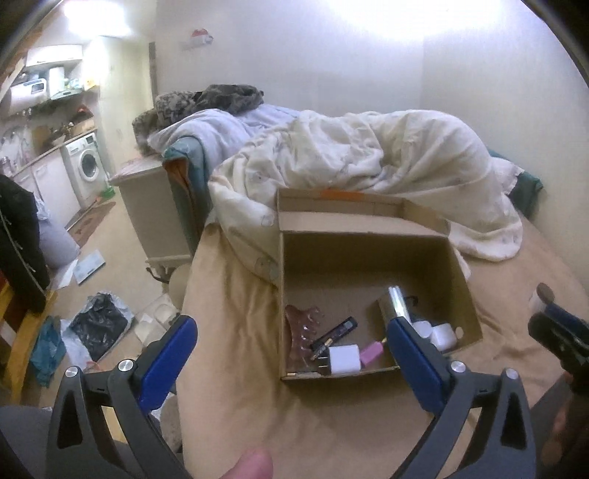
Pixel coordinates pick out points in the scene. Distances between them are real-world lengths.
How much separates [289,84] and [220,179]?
1.38 m

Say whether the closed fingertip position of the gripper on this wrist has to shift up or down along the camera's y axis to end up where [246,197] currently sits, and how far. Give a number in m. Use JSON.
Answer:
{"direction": "up", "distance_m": 0.133}

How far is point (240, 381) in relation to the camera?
274 mm

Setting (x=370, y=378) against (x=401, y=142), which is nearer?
(x=370, y=378)

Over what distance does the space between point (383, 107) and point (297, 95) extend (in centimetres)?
71.6

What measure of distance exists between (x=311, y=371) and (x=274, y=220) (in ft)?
0.81

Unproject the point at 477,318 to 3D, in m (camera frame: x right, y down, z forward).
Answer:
(0.268, 0.099, 0.236)

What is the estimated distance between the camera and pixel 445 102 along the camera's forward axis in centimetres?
129.2

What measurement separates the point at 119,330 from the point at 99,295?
0.878 feet

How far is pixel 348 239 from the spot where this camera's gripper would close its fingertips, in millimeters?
209

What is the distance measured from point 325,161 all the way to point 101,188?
2.84 meters

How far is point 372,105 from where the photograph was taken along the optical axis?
4.862 feet

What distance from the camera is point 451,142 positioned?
1.457 ft

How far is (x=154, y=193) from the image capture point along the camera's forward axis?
721mm

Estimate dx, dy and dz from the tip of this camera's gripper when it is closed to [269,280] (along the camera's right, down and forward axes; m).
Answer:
(-0.041, 0.021, 0.284)

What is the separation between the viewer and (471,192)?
1.509 feet

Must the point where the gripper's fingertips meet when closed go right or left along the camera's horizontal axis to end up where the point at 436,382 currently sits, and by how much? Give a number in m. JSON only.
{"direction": "right", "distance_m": 0.050}

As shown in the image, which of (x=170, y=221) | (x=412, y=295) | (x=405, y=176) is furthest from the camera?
(x=170, y=221)

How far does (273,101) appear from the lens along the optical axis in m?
1.41

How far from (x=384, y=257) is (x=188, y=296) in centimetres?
36.6

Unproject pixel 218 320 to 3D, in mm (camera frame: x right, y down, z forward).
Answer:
(-123, 117, 351)

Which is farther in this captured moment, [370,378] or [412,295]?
[412,295]

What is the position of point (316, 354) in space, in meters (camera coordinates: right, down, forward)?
(0.034, 0.147, 0.296)

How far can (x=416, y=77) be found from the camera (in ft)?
4.26

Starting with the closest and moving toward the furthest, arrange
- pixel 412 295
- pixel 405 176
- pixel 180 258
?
pixel 412 295 → pixel 405 176 → pixel 180 258

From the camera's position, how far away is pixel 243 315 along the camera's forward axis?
0.36 meters

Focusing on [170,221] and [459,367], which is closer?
[459,367]
